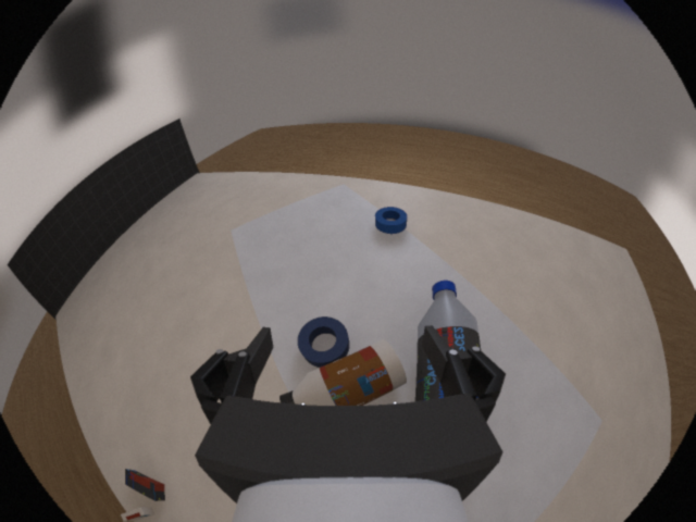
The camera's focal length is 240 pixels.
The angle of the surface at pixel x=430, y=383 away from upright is 41 deg.
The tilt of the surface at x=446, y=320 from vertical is 72 deg.
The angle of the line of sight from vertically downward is 45 deg.
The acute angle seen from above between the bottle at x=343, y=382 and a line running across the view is 25 deg.
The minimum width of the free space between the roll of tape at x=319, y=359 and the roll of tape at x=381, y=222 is 19.1 cm.
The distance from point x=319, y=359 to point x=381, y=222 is 24.8 cm.
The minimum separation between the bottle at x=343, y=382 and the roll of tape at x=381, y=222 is 21.1 cm.
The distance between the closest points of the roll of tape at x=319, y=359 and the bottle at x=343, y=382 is 0.8 cm.
